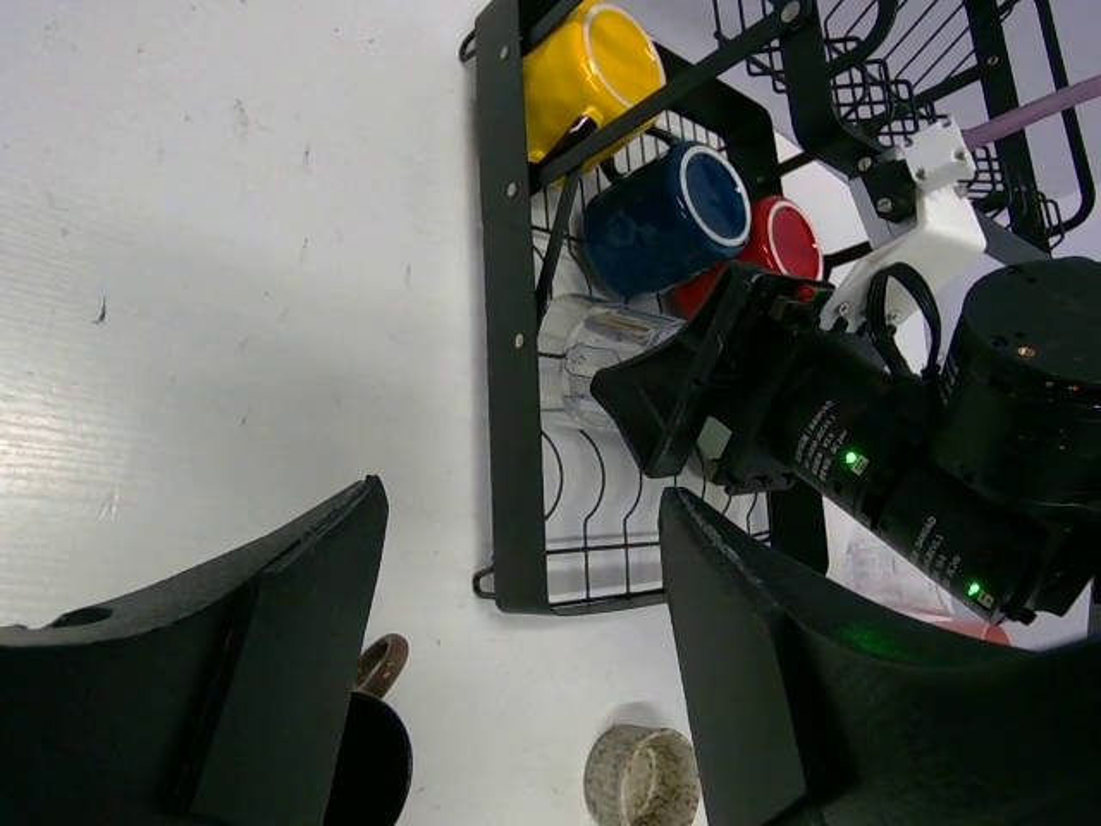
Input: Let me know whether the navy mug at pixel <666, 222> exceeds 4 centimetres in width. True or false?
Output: true
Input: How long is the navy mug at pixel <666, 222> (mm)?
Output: I make the navy mug at pixel <666, 222> about 115 millimetres.
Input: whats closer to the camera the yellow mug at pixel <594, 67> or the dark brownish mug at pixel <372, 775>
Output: The dark brownish mug is in front.
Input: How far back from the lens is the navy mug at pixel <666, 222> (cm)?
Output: The depth is 43.2 centimetres.
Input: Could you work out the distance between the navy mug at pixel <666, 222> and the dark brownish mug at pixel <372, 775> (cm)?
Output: roughly 34.8 centimetres
